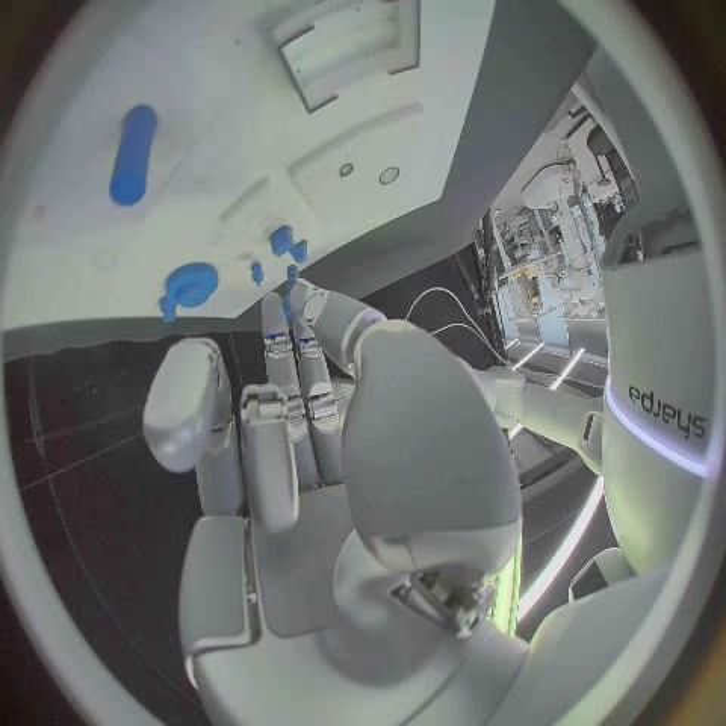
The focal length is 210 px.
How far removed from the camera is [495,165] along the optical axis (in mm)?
201

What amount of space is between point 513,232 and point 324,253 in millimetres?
3890

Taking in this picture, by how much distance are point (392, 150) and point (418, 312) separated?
1.957ft

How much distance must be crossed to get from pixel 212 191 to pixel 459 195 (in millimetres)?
332

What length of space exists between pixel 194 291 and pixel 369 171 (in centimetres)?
20.5

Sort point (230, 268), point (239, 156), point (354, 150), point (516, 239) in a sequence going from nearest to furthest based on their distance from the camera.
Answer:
point (239, 156), point (354, 150), point (230, 268), point (516, 239)

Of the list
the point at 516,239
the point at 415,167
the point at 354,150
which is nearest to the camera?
the point at 354,150

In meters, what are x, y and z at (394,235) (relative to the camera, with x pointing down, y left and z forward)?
(-0.180, -0.068, 0.334)

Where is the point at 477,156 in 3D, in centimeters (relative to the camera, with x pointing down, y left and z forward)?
(-20.5, -15.1, 17.9)

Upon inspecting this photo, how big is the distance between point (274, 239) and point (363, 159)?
4.18 inches

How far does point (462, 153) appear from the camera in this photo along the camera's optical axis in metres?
0.170

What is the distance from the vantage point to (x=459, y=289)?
68.3 centimetres

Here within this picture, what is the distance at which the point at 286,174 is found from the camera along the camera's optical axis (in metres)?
0.131

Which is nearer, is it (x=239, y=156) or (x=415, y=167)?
(x=239, y=156)

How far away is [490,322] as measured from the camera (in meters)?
0.658

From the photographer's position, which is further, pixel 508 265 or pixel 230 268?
pixel 508 265

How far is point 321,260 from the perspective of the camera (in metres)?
0.316

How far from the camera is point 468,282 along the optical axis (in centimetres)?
66.9

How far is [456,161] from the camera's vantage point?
7.15 inches

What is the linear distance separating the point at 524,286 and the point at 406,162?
4057 millimetres

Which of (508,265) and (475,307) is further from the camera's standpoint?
(508,265)

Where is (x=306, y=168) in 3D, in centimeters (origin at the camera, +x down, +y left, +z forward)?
(-12.3, 3.9, 13.3)

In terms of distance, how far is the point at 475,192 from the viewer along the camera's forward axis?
0.266 m
